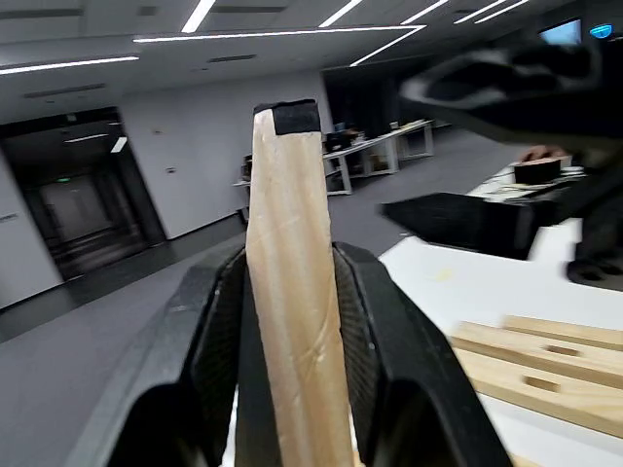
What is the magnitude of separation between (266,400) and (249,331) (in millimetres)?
19

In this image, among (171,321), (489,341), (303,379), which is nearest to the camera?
(171,321)

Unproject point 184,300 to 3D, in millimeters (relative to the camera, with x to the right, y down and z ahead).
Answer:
(-27, 12, 65)

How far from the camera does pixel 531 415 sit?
0.279 m

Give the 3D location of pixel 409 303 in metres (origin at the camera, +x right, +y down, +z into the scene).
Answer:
(0.023, 0.013, 0.065)

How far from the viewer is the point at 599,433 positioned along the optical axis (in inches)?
9.68

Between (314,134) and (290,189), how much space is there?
21 mm

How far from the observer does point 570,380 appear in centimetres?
29.8

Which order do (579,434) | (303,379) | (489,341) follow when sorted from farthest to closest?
(489,341) > (579,434) > (303,379)

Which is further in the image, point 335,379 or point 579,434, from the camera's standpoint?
point 579,434

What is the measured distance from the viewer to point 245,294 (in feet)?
0.290

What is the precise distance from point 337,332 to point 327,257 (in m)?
0.022

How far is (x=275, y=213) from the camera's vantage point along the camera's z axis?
0.091 meters

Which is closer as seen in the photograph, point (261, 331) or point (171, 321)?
point (171, 321)

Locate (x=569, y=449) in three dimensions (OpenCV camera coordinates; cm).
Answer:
(22.0, 17.3, 24.2)

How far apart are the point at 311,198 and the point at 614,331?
0.446 metres

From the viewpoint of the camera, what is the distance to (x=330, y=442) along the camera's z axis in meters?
0.079

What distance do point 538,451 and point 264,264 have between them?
316 millimetres

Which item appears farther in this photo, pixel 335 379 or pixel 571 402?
pixel 571 402

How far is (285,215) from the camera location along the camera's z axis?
0.297 feet

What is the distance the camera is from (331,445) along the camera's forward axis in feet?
0.259

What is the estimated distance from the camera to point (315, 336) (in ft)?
0.273

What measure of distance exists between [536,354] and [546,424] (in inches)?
3.52
